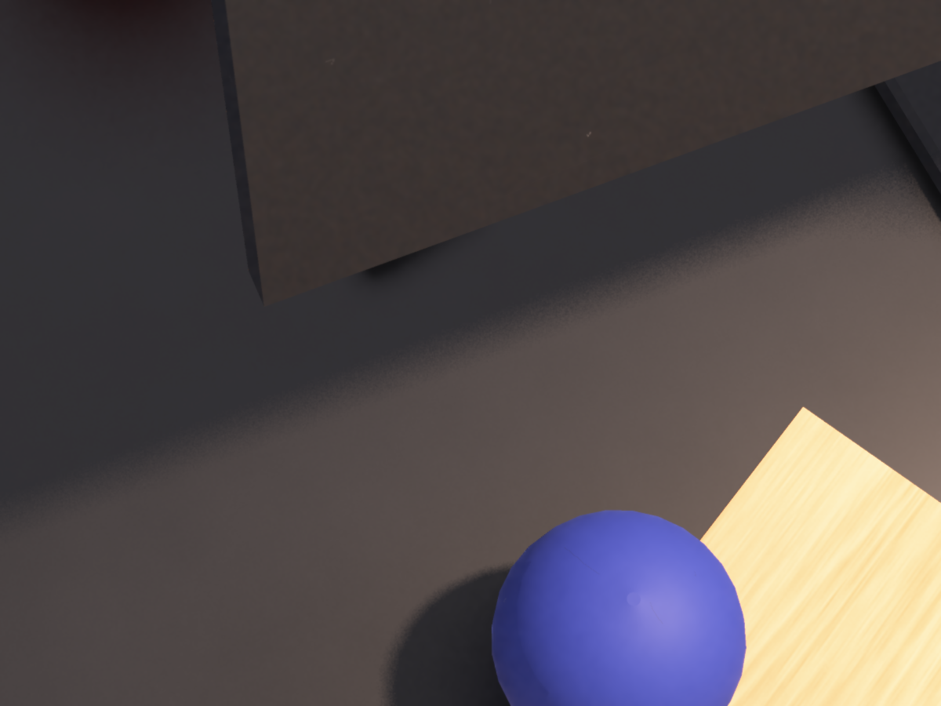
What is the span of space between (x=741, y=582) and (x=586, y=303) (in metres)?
0.08

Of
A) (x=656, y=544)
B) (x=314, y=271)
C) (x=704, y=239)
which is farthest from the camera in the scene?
(x=704, y=239)

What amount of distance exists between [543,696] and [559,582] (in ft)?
0.08

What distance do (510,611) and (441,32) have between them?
16.1 cm

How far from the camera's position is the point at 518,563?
0.42 m

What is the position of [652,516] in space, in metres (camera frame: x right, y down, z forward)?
(0.041, 0.037, 0.420)

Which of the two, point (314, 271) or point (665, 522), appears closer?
point (314, 271)

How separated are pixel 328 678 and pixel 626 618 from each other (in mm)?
85

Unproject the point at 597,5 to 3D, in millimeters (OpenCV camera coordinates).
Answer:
(20, -55, 299)

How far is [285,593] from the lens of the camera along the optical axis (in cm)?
45.1

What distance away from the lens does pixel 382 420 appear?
47.1 centimetres

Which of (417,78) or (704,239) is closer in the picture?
(417,78)

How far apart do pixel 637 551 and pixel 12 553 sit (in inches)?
6.10

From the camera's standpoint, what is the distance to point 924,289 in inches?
19.44

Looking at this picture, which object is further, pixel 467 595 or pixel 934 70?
pixel 934 70

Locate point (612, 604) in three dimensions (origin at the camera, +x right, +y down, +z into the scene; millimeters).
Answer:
(30, 53, 394)

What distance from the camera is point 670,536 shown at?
409mm

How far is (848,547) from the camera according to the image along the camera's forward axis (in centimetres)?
46.2

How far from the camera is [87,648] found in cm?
44.3

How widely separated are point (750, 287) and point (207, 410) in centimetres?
14.4

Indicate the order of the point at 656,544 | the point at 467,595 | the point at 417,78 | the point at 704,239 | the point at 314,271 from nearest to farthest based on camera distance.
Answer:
the point at 417,78, the point at 314,271, the point at 656,544, the point at 467,595, the point at 704,239

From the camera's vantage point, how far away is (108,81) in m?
0.51

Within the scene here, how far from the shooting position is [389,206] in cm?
32.9
